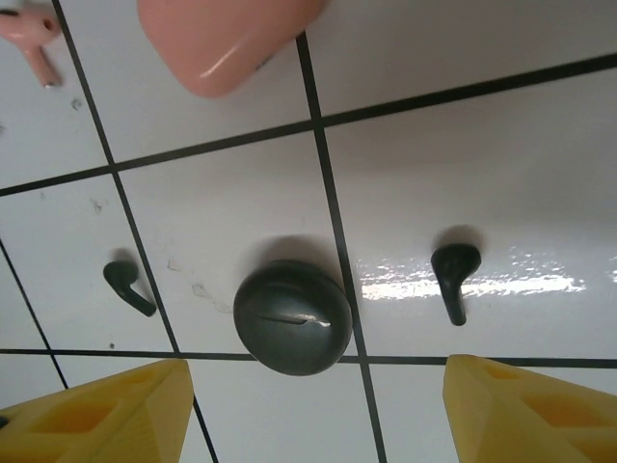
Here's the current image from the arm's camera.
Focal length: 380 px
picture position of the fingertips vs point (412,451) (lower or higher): higher
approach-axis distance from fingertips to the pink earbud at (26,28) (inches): 4.1
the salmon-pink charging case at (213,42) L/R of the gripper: left
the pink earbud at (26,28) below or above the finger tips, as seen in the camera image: above
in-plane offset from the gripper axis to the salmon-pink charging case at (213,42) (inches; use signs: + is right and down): [-1.3, -2.9]
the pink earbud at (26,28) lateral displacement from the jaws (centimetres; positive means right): -11.5
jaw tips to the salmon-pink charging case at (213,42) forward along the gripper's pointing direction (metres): 0.067
